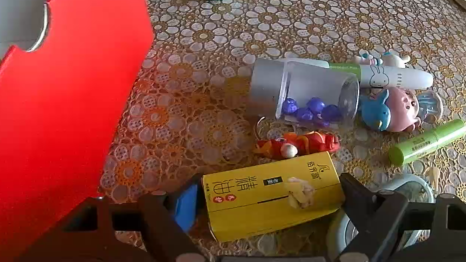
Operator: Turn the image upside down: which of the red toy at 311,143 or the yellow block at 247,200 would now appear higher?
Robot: the yellow block
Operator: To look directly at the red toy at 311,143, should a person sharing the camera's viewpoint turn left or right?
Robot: right
